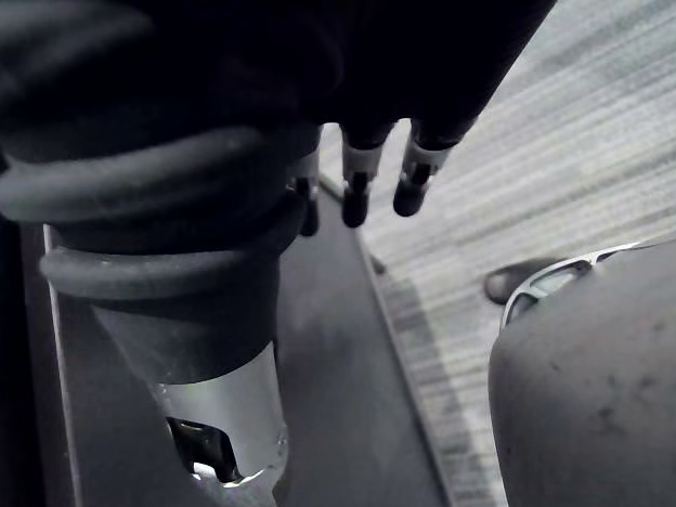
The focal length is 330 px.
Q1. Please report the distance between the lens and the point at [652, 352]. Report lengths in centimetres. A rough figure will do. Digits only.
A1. 11

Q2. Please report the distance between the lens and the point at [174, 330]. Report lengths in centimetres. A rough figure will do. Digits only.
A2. 6

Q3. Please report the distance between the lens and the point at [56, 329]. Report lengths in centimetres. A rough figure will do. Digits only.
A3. 11

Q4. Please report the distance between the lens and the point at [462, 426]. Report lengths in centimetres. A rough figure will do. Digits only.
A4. 55

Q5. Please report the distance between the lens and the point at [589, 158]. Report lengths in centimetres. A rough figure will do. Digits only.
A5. 52

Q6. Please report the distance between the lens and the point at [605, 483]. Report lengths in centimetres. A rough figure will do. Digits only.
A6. 10

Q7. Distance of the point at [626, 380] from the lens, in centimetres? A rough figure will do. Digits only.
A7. 10

